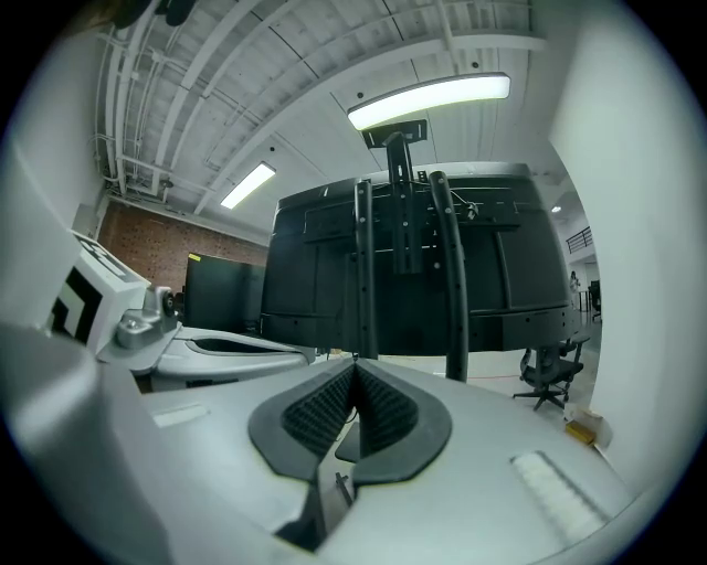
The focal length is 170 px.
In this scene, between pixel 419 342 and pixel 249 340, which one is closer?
pixel 249 340

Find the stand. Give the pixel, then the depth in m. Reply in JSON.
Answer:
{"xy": [404, 266], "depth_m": 0.410}

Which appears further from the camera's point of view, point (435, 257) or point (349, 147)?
point (349, 147)

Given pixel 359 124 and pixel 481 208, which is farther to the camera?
pixel 359 124

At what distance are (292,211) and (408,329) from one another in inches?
26.94

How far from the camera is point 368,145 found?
60.9 cm

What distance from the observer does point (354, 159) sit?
5.900 ft

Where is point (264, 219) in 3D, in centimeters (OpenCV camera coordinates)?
(-187.0, -121.1, 303.7)

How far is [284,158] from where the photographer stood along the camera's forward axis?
170.3 cm

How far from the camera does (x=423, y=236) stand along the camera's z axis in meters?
0.419

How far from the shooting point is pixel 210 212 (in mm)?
2542

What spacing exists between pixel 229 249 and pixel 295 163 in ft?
7.904

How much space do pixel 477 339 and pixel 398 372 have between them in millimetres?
424

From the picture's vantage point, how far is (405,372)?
0.284 ft

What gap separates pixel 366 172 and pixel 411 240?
2.074m

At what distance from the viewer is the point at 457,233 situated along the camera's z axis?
1.128ft

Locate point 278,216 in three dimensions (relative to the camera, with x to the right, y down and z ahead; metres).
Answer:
(-0.373, -0.297, 0.733)

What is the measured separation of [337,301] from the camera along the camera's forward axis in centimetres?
52.4
